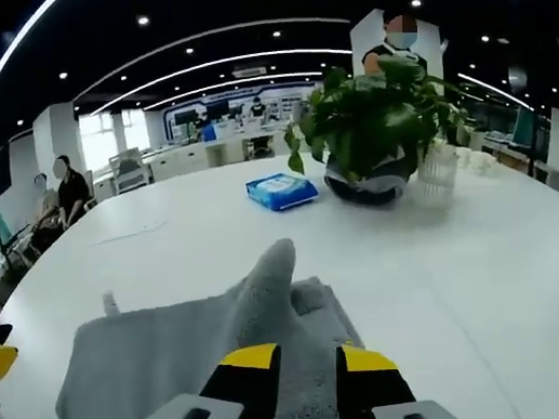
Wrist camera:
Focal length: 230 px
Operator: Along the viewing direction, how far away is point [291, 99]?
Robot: It's about 5.65 m away.
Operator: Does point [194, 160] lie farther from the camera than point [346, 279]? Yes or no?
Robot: yes
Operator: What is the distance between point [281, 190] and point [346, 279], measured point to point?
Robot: About 0.27 m apart.
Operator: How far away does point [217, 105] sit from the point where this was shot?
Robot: About 5.35 m.
